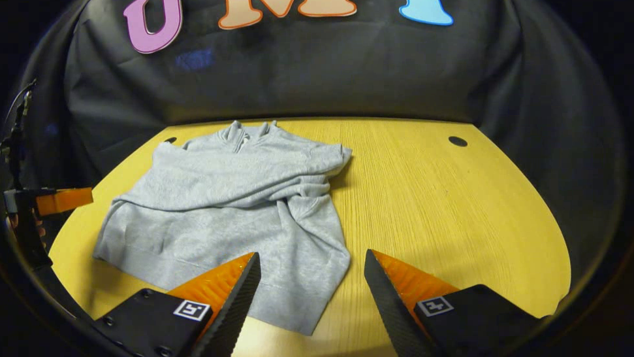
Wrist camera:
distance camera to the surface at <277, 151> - 42.7 cm
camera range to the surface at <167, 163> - 33.3 cm
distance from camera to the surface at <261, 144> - 45.2 cm
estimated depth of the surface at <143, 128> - 57.3 cm
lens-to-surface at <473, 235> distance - 23.7 cm
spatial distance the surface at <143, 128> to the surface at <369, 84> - 80.7 cm
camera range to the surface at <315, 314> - 17.3 cm
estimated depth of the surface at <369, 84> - 50.5 cm
